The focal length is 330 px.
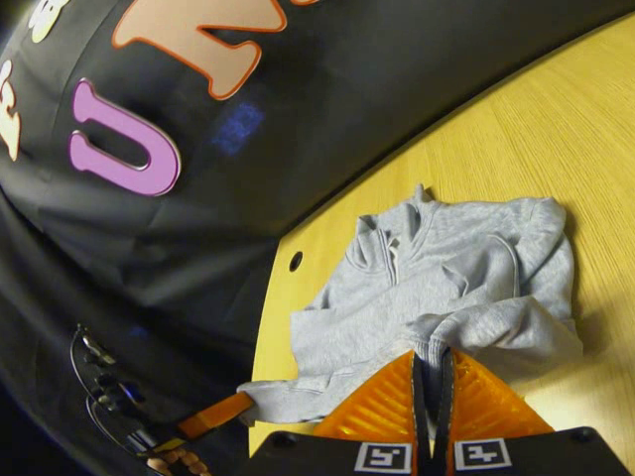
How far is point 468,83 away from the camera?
418 millimetres

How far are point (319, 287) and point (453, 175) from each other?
33.6 centimetres

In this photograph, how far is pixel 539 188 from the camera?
28.5 cm

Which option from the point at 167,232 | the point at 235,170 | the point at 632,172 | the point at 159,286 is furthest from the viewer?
the point at 159,286

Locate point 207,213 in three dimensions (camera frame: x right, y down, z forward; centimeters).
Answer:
(-25.9, -5.8, 71.0)

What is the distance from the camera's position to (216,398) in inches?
38.37

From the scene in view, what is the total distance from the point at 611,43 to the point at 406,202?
459 millimetres

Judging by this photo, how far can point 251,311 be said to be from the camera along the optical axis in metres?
0.975

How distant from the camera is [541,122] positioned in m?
0.318

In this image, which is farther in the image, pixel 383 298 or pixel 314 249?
pixel 314 249

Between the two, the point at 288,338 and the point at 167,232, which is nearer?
the point at 288,338

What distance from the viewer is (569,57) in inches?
12.09

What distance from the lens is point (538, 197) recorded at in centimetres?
28.2

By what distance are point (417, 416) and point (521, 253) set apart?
228 millimetres

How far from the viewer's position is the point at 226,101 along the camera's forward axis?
481mm

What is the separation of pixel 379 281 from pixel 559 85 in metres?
0.421

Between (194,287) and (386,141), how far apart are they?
0.695m

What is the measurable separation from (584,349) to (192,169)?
0.681m

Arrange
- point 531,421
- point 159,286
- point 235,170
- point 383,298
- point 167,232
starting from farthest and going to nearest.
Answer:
point 159,286
point 167,232
point 235,170
point 383,298
point 531,421

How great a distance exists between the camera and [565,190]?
254 millimetres

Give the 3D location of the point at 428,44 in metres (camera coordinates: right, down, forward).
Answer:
(0.132, -0.314, 0.355)

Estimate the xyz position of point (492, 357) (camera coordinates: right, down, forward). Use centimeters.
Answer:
(8.4, 7.3, 13.5)

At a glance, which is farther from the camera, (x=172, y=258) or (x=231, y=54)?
(x=172, y=258)
